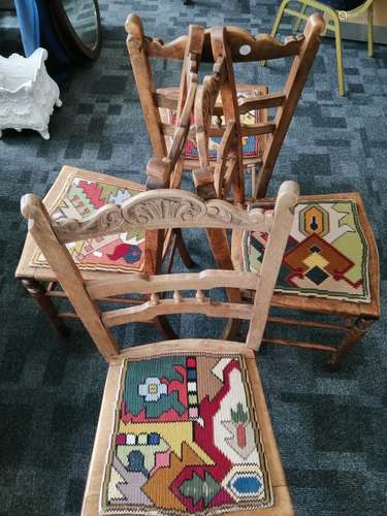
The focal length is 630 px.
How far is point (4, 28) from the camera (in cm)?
282.0
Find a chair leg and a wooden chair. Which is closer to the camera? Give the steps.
Chair leg: at (339, 55), depth ≈ 239.8 cm
Wooden chair: at (310, 254), depth ≈ 148.7 cm
Depths: 148.7 < 239.8
Closer: wooden chair
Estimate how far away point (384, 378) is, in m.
1.737
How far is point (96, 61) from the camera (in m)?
2.698
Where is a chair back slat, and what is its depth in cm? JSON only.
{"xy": [176, 309], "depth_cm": 125.5}
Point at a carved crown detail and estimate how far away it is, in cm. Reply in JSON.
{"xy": [162, 215], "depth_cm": 105.3}
